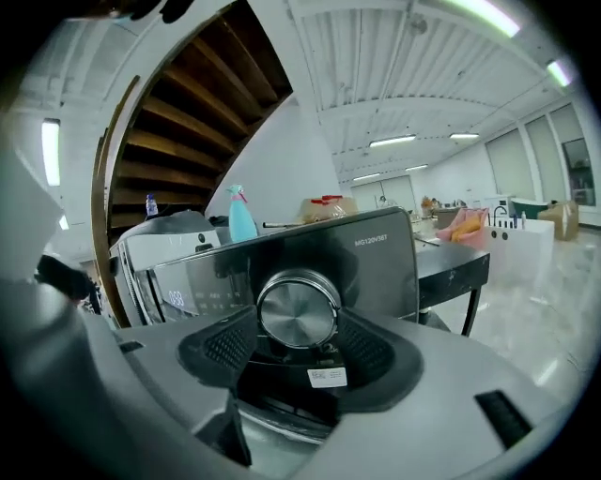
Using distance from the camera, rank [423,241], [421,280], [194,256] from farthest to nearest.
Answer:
[423,241] > [421,280] > [194,256]

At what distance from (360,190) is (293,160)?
5.111 meters

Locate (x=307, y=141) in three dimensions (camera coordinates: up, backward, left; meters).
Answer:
(1.223, -1.560, -0.076)

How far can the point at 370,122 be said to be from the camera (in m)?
2.428

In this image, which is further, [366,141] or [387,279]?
[366,141]

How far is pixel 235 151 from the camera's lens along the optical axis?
1565mm

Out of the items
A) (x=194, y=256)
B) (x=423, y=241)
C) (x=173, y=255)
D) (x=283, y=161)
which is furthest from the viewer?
(x=283, y=161)

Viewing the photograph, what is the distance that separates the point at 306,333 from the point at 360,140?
449.5cm

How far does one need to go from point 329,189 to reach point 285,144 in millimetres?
797

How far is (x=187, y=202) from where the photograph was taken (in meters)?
1.495

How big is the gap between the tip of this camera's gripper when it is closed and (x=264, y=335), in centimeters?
4.1

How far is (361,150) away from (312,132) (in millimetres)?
3170

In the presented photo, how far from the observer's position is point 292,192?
66.00 inches

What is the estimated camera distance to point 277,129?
4.988 feet

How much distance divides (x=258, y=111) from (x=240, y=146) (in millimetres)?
501

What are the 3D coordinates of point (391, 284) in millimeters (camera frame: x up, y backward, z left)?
(-39, -104, -75)

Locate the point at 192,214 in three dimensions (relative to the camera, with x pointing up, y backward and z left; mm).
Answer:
(140, -691, 634)

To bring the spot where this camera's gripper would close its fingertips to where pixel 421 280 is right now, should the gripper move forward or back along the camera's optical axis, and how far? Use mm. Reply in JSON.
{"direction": "forward", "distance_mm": 298}

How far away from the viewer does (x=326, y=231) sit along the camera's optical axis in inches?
4.30

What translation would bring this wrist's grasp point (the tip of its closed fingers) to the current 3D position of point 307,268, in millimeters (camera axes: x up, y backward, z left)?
(28, -9, -12)

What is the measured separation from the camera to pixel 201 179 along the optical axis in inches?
58.99

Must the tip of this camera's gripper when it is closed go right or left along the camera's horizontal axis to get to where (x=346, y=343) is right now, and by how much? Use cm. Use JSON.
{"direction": "right", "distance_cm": 3.5}

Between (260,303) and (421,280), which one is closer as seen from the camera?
(260,303)

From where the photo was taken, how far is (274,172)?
5.374ft

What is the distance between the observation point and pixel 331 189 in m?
1.825

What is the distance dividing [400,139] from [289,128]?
3.091 meters
